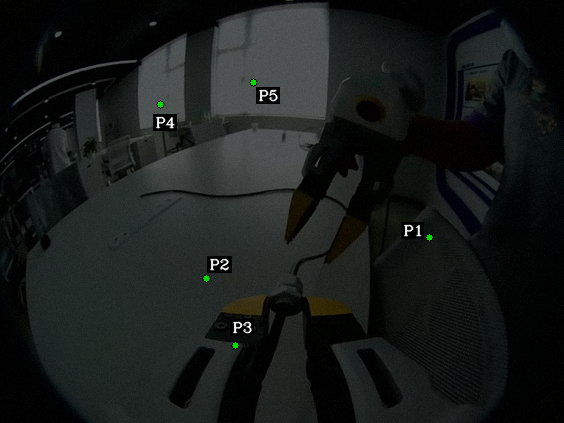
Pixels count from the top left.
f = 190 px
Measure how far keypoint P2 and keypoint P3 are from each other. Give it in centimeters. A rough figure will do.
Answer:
28
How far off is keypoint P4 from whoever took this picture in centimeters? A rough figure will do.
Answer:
304
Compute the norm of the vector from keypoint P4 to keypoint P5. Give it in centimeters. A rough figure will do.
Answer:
257
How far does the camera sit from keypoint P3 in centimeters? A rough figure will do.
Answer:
6
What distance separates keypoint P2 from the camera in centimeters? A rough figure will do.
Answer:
30
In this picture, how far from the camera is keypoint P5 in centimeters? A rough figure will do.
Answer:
226
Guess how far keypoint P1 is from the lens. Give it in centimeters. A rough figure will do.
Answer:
23
